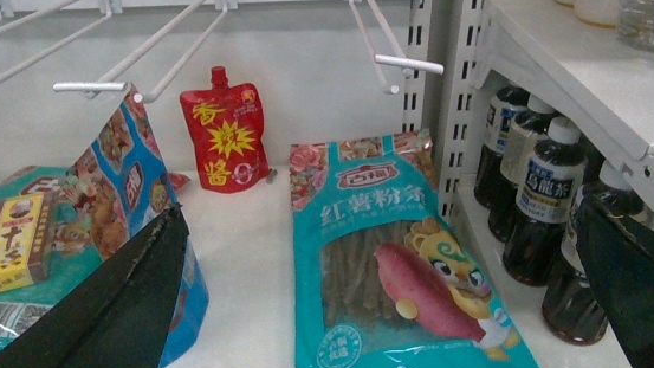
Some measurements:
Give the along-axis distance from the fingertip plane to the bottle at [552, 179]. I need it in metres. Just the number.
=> 0.311
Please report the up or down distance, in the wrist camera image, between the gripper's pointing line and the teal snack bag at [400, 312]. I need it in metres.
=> down 0.287
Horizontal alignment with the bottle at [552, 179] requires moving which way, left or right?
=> right
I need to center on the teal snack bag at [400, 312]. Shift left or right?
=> right
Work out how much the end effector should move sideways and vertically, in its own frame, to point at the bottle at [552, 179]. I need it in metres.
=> right 0.218 / down 0.229
